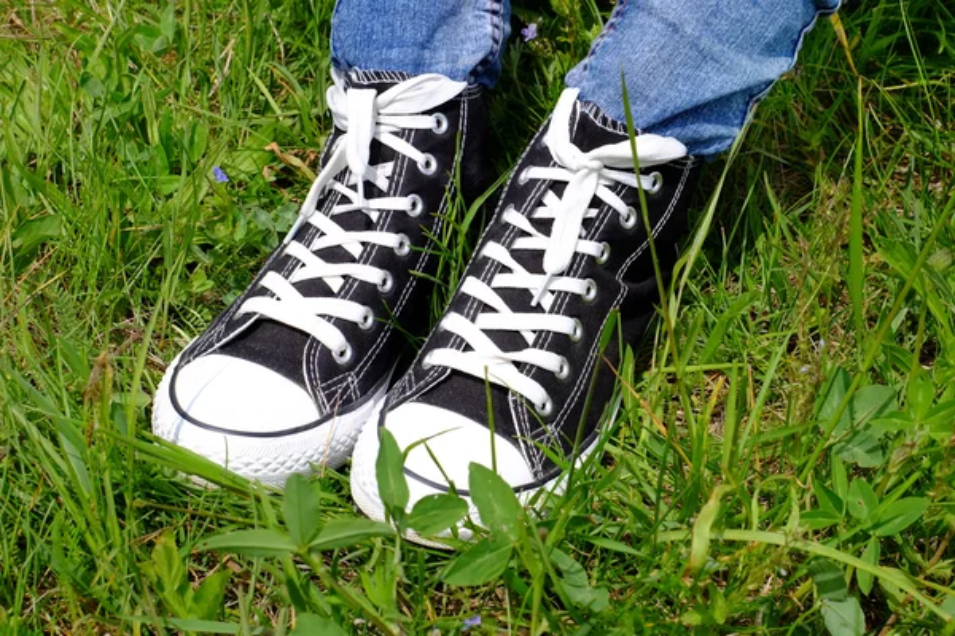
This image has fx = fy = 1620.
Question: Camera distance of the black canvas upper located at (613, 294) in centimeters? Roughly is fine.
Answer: 81 cm from the camera.

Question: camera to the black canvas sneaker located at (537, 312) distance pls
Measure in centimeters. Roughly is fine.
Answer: 80 cm from the camera.

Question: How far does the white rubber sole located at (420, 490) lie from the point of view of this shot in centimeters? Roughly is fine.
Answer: The white rubber sole located at (420, 490) sits about 74 cm away.

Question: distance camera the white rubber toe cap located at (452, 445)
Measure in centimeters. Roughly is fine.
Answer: It's roughly 75 cm from the lens.

